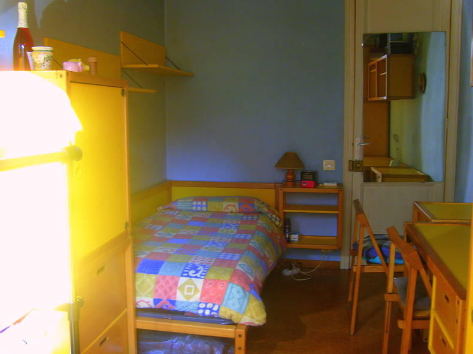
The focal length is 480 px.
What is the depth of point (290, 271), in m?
4.02
